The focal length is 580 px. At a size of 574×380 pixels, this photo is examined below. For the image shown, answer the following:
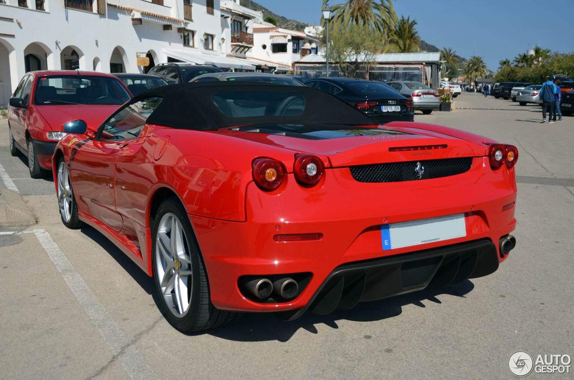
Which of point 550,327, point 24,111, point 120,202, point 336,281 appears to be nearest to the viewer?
point 336,281

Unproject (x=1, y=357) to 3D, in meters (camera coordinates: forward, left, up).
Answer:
(3.13, 1.53, -0.90)

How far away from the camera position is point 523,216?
6473mm

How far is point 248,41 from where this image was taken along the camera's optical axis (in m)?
54.5

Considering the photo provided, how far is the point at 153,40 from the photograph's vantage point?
113ft

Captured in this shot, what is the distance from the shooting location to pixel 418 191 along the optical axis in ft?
10.3

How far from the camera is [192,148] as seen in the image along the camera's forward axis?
3.24 metres

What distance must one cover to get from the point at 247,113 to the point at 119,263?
5.85ft

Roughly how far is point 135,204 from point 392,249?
174 cm

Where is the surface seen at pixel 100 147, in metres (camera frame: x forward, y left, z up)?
(4.57, 1.46, 0.33)

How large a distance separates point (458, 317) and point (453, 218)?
760 mm

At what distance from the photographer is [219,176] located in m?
2.92

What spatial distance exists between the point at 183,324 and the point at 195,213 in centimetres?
70

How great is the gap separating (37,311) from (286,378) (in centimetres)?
185

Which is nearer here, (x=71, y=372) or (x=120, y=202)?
(x=71, y=372)

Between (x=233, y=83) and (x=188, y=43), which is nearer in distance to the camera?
(x=233, y=83)

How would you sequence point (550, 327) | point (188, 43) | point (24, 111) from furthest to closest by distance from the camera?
point (188, 43) → point (24, 111) → point (550, 327)

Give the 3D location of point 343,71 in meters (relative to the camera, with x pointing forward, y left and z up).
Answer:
(42.41, -4.12, 8.62)

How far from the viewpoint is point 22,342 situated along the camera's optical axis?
10.9 ft

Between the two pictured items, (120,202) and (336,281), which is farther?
(120,202)

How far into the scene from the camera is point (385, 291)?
10.2 ft

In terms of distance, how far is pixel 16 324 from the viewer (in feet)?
11.7

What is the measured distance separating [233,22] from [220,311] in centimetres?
5363
